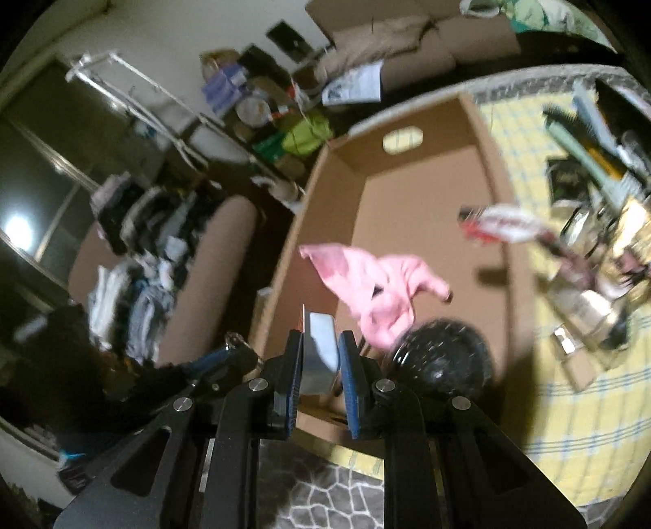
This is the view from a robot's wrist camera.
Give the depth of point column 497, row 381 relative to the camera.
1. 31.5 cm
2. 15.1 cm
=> 2
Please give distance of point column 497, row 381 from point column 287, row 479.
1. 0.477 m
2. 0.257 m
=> 2
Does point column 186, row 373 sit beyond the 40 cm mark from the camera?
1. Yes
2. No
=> 2
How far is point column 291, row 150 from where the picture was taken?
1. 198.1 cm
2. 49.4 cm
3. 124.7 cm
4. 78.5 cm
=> 3
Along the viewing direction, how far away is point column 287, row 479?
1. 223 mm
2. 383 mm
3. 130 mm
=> 1
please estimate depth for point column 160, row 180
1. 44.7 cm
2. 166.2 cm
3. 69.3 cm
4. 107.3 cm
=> 4
